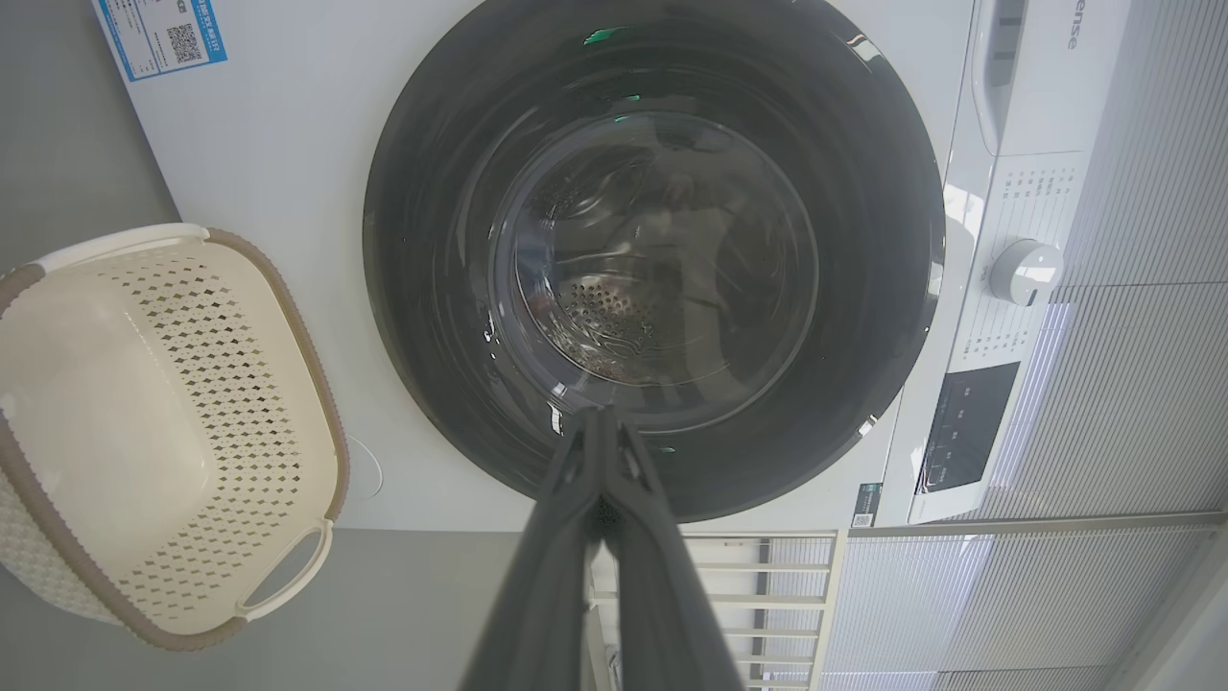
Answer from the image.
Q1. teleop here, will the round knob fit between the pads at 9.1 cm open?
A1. yes

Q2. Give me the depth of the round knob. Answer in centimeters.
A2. About 37 cm.

